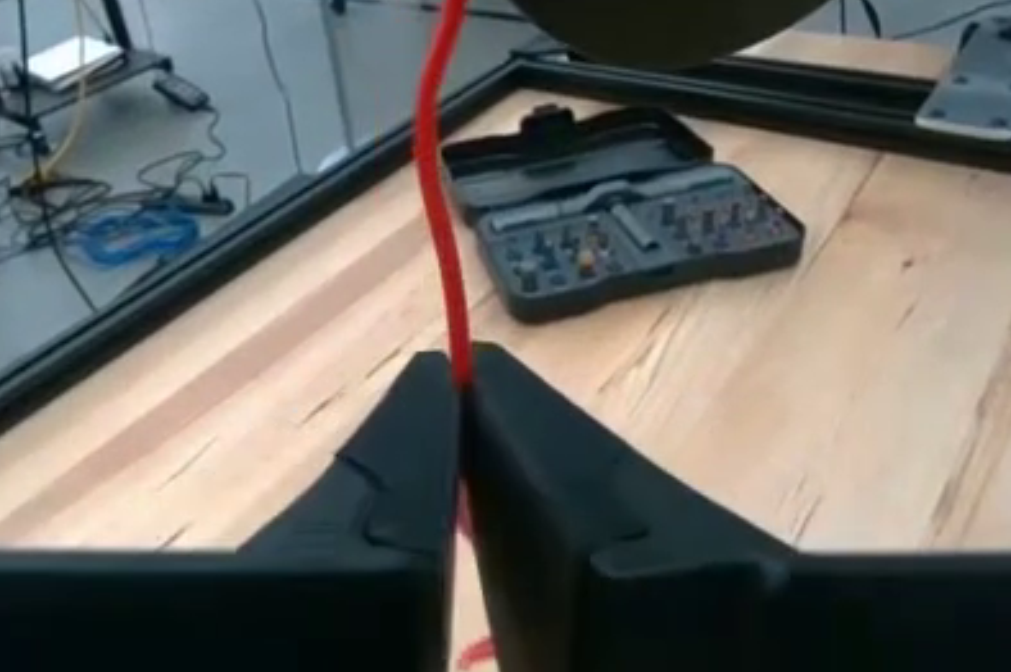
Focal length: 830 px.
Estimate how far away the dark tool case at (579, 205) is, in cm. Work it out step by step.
Real span ~ 15.5 cm
Edge pixels: (475, 229), (738, 169)
Span in the image = sqrt((738 - 475)**2 + (229 - 169)**2) = 270 px
Depth = focal length * real span / span in the image = 830 * 15.5 / 270 = 47.6 cm
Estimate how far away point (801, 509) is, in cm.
30.9
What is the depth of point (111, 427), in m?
0.405
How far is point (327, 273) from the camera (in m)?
0.490
